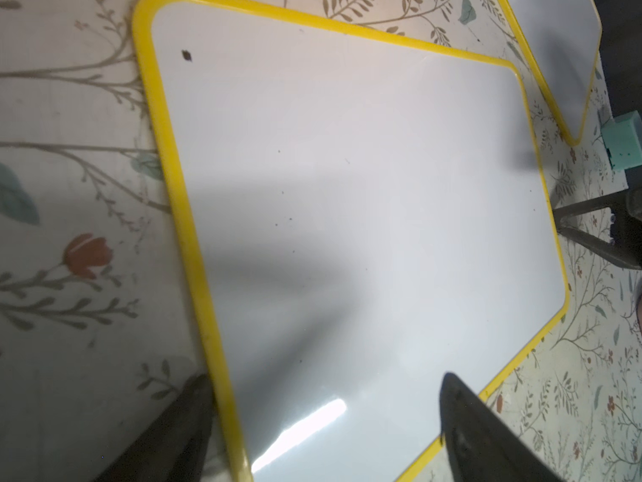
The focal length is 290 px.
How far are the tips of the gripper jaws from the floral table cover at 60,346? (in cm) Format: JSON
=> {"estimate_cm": 7.8}
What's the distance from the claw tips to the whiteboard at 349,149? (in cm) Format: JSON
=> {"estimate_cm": 10.0}
